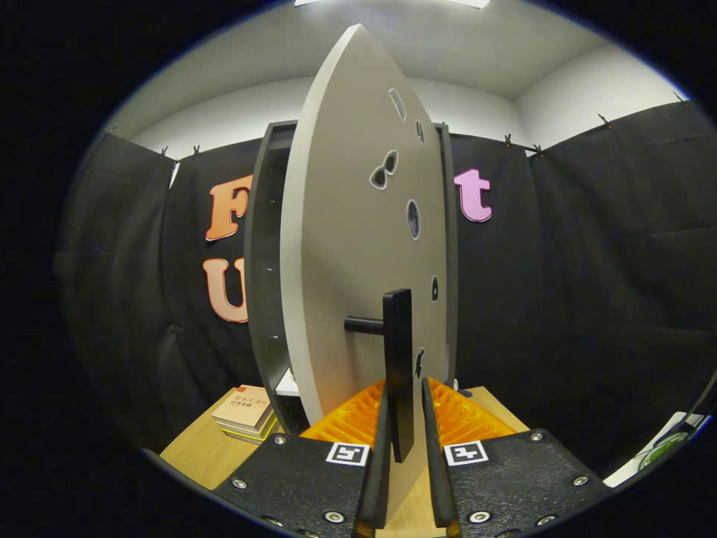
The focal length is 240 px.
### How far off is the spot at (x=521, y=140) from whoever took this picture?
0.962 metres

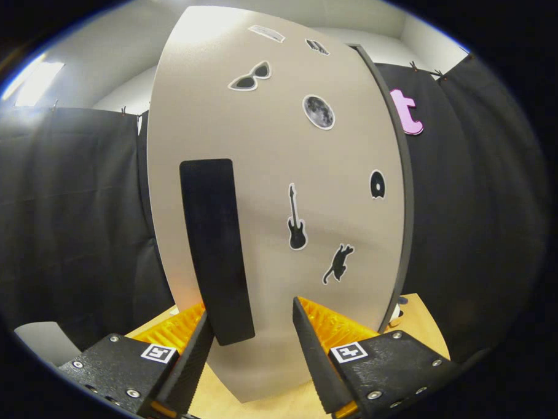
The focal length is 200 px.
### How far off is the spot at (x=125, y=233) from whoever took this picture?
0.915 metres

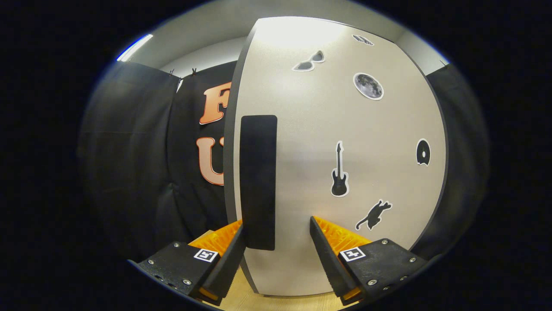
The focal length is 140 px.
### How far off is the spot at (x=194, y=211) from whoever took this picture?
0.789 metres

